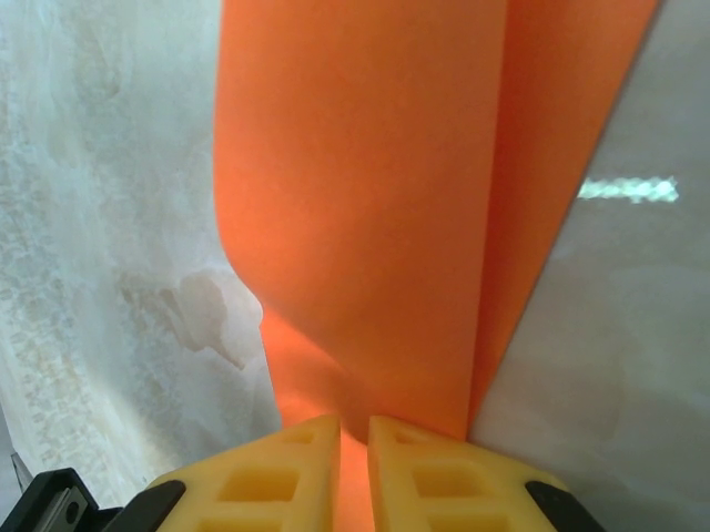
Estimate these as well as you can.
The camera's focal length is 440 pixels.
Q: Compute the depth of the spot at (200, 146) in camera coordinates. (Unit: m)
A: 0.112 metres
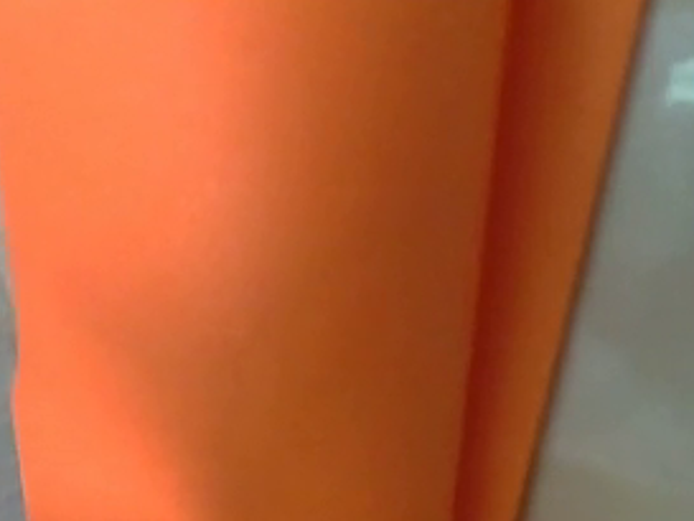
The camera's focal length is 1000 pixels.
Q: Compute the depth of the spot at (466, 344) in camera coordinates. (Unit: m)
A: 0.073 metres
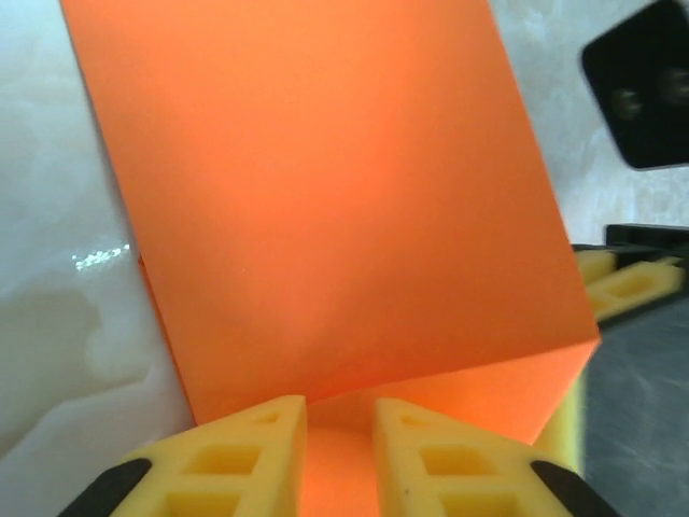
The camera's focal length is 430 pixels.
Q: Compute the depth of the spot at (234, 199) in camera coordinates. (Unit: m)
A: 0.088 metres
